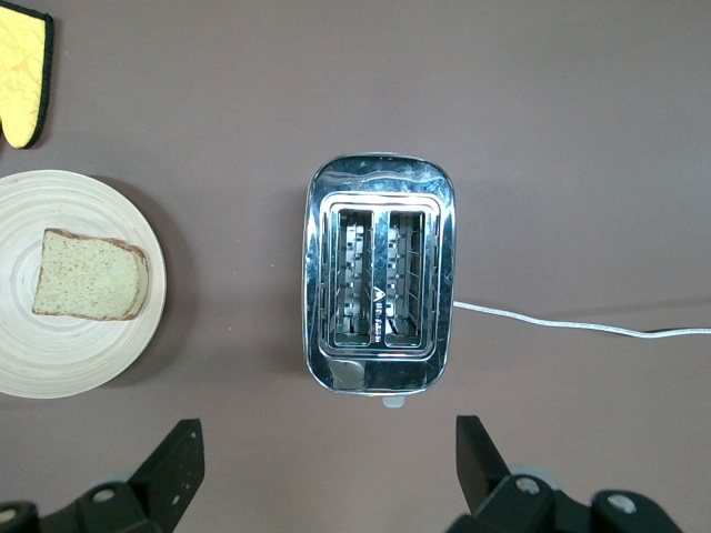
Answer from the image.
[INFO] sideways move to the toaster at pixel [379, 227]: 3.5 centimeters right
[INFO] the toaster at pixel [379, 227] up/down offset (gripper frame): 6.9 centimeters up
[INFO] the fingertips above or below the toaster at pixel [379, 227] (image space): below
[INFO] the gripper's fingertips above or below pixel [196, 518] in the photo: above
